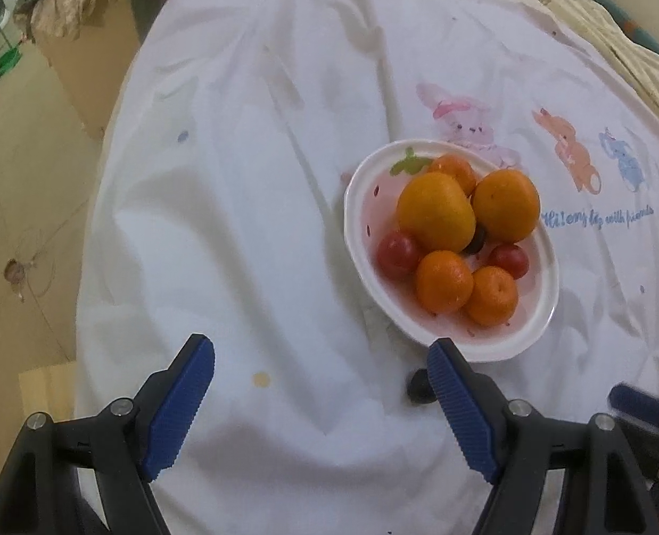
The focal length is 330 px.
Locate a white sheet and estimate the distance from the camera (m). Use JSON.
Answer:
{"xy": [238, 180], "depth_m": 0.219}

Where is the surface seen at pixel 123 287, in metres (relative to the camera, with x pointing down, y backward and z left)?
(0.014, -0.186, 0.135)

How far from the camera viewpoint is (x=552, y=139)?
32.0 centimetres

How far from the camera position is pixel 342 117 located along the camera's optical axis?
279mm

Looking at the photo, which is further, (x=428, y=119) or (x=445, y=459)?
(x=428, y=119)

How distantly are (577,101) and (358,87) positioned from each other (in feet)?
1.352

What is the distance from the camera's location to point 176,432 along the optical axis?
7.5cm

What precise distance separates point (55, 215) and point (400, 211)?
3.202ft

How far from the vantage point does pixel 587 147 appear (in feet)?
1.109

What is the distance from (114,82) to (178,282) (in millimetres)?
702

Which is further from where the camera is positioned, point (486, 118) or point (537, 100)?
point (537, 100)

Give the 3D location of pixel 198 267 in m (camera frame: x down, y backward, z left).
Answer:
(0.001, -0.193, 0.082)

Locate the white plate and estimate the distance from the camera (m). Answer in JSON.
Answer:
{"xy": [539, 323], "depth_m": 0.214}

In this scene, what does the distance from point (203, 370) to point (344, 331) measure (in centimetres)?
11.8

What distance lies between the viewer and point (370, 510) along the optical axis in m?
0.159

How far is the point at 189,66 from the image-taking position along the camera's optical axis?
10.18 inches

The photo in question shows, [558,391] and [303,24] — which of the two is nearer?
[558,391]

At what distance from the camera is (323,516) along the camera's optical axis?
0.151 meters

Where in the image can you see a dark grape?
(476, 242)

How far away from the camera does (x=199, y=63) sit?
25.8 centimetres
